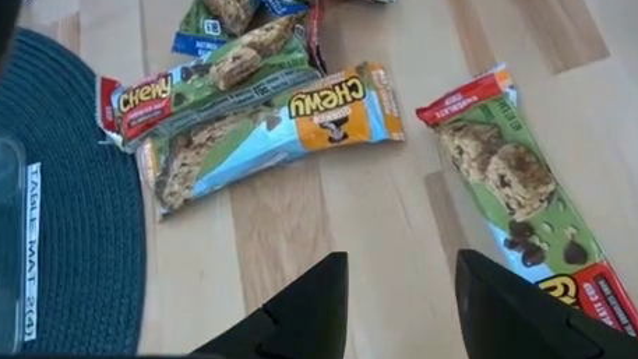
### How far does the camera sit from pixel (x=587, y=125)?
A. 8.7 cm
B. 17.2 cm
B. 17.2 cm

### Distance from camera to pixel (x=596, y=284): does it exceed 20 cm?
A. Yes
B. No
B. No

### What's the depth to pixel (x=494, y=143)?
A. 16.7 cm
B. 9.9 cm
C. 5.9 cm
A. 16.7 cm

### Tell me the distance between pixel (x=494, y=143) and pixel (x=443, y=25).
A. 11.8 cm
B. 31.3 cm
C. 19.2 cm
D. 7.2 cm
D. 7.2 cm

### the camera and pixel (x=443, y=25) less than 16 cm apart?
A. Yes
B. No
B. No

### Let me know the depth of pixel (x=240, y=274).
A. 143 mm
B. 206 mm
B. 206 mm

